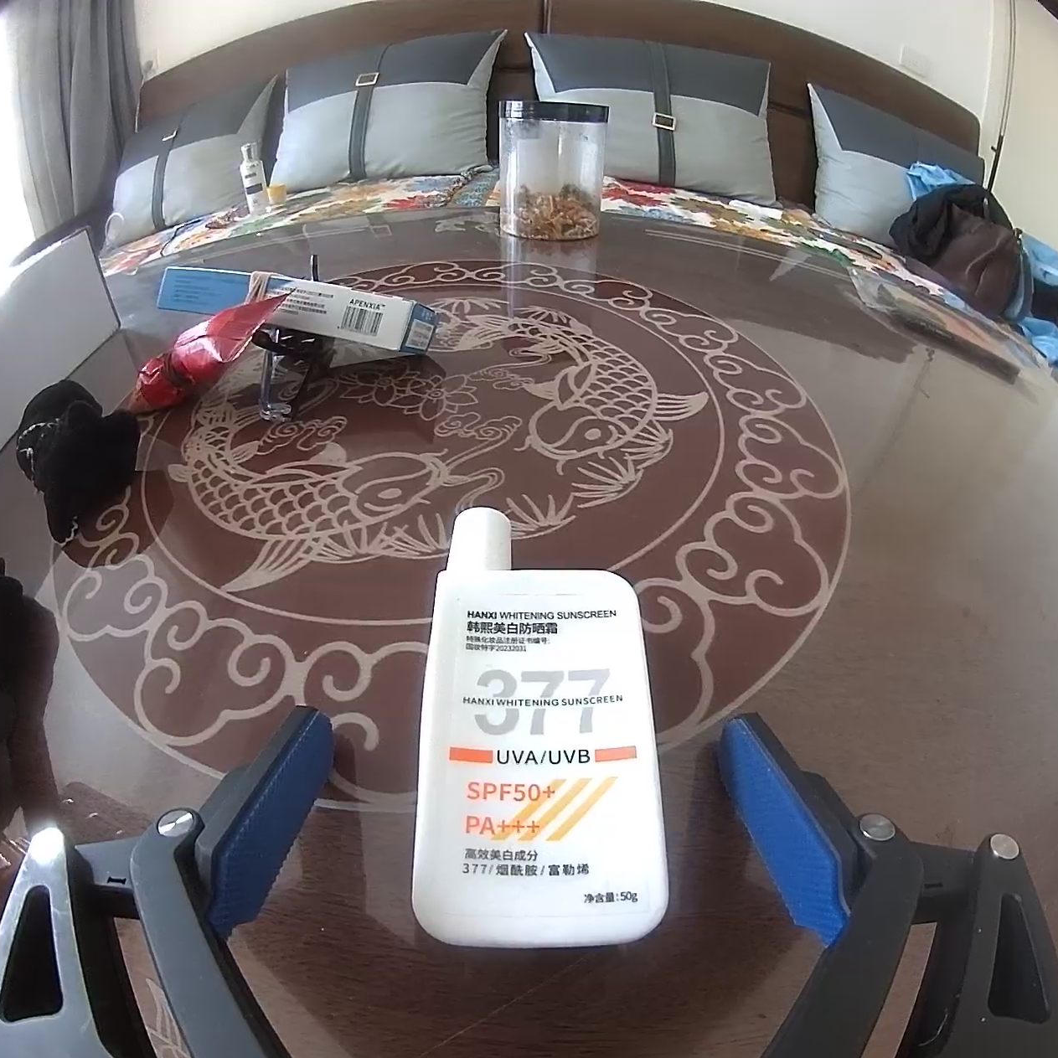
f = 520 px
The real-world width of the white sunscreen bottle is close to 0.05 m.
